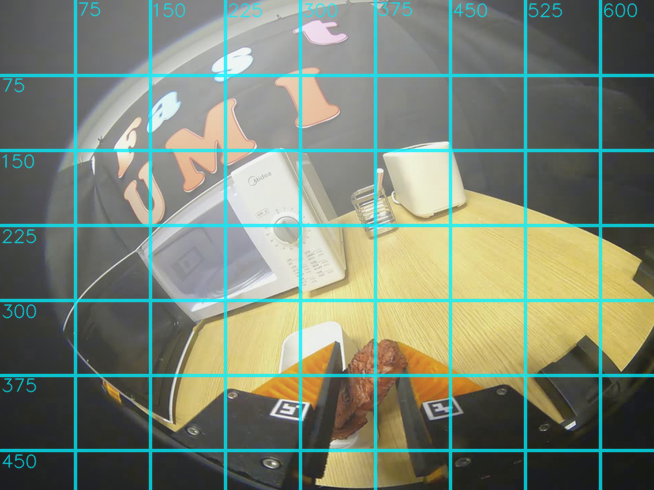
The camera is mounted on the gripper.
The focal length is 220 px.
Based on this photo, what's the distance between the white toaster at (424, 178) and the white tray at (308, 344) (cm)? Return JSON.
{"result_cm": 34.7}
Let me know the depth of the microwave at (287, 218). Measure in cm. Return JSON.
{"result_cm": 28.3}
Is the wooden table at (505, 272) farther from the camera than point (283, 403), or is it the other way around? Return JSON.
{"result": "wooden table at (505, 272)"}
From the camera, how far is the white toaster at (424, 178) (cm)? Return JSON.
{"result_cm": 34.3}
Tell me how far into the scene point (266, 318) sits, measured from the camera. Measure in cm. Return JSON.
{"result_cm": 35.1}
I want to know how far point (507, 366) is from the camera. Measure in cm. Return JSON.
{"result_cm": 9.8}
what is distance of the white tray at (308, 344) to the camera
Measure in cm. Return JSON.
{"result_cm": 20.8}
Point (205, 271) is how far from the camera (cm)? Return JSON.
{"result_cm": 45.8}
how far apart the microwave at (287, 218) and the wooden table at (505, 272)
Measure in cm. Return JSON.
{"result_cm": 28.5}
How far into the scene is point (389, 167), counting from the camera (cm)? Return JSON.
{"result_cm": 44.8}
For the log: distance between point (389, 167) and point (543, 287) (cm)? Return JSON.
{"result_cm": 41.1}
